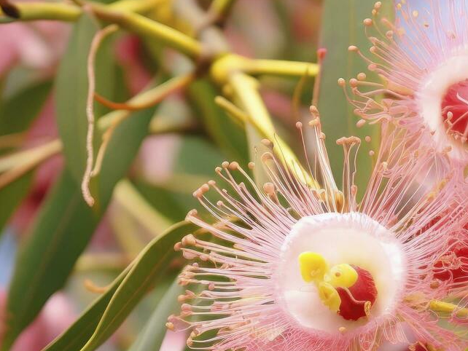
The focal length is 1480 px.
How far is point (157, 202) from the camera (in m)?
0.285
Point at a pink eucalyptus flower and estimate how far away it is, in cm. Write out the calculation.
Position in the image: (316, 256)
Opposite edges: (181, 306), (466, 205)
Apparent size = sqrt((466 - 181)^2 + (306 - 205)^2) = 302 px
True size ≈ 3.6 cm
Distance = focal length * true size / apparent size = 1480 * 3.6 / 302 = 17.6 cm
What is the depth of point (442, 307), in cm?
17.5
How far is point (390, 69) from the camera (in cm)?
19.5
